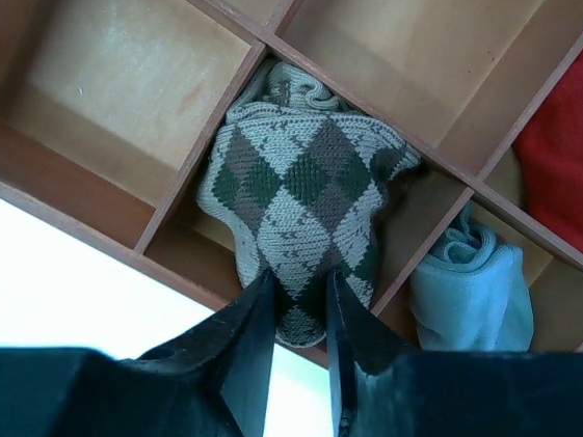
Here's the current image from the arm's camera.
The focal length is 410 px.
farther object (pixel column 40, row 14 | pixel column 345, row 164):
pixel column 40, row 14
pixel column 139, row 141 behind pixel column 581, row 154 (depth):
0.034 m
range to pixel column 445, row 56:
0.167 m
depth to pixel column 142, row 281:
0.192 m
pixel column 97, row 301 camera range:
0.194 m
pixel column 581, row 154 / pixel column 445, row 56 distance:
0.066 m
